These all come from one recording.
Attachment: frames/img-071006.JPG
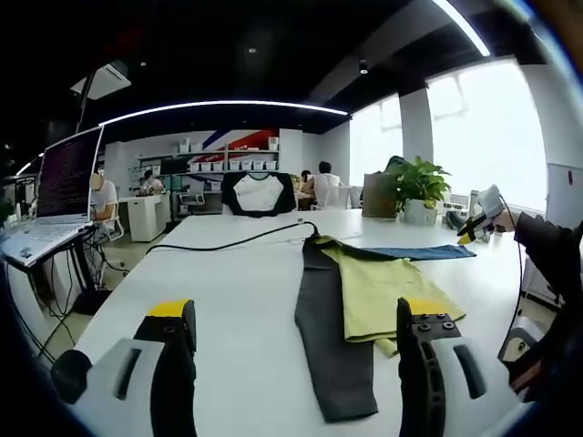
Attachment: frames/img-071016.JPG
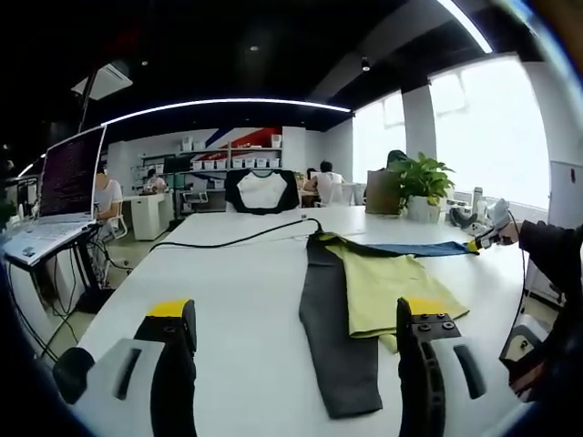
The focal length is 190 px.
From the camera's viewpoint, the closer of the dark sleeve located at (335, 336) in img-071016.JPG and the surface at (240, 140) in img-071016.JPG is the dark sleeve located at (335, 336) in img-071016.JPG.
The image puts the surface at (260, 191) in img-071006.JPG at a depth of 1.210 m.
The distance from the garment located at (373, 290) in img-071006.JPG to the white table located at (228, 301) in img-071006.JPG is 0.244 m.
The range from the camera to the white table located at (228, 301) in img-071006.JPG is 0.275 m.
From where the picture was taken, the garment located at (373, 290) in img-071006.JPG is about 0.295 m away.
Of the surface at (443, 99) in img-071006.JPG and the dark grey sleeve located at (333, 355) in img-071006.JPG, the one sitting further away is the surface at (443, 99) in img-071006.JPG.
